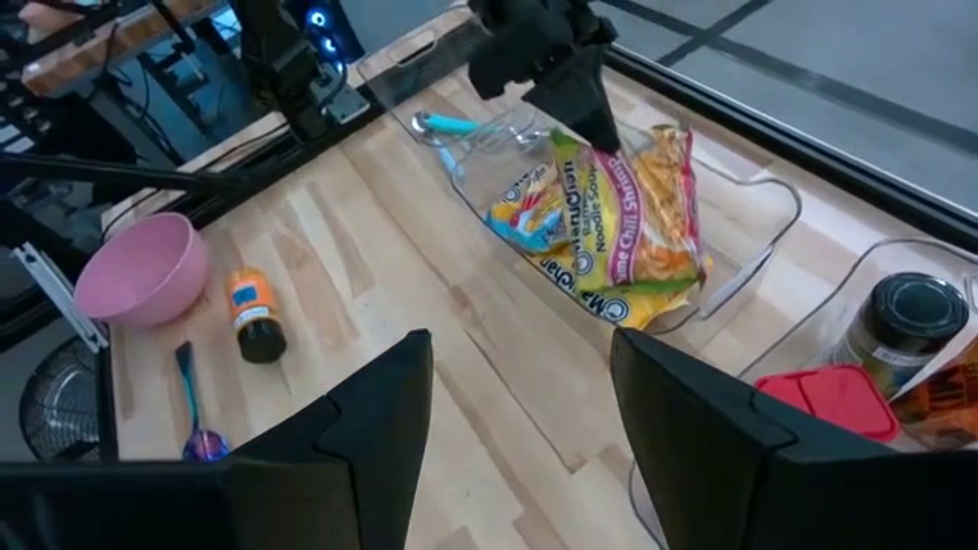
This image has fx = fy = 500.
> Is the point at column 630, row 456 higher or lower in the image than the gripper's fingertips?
lower
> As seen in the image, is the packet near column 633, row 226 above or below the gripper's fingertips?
above
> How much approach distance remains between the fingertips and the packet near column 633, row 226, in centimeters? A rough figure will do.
28 cm
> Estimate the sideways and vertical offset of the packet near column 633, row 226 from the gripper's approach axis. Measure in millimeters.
right by 103 mm and down by 48 mm
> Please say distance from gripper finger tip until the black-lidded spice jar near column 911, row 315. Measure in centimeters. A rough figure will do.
29 cm
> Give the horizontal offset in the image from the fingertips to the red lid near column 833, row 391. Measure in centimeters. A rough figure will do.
right by 19 cm
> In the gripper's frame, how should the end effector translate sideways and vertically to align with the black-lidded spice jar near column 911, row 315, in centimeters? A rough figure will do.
right by 23 cm and down by 7 cm
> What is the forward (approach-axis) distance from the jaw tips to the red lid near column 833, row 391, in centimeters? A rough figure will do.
15 cm
